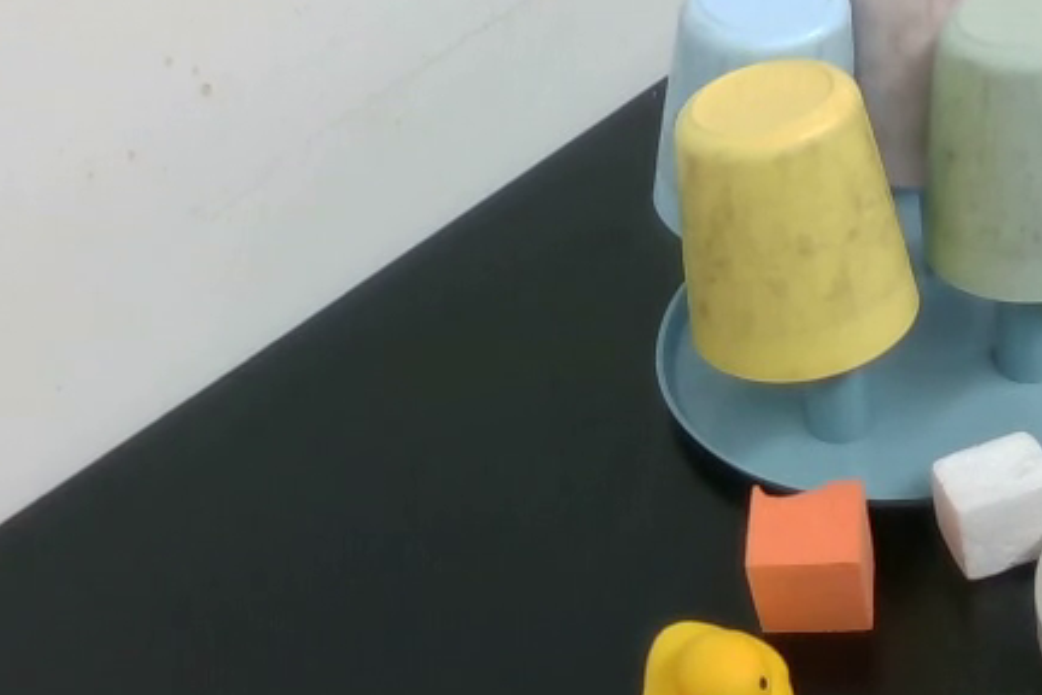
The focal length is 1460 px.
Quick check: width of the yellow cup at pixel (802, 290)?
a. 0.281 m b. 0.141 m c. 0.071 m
c
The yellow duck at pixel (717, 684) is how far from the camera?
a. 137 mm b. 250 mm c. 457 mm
c
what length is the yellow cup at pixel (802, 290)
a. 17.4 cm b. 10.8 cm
b
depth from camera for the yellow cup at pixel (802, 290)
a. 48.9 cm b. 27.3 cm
a
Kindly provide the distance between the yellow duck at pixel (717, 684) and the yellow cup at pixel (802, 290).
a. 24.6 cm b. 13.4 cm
b
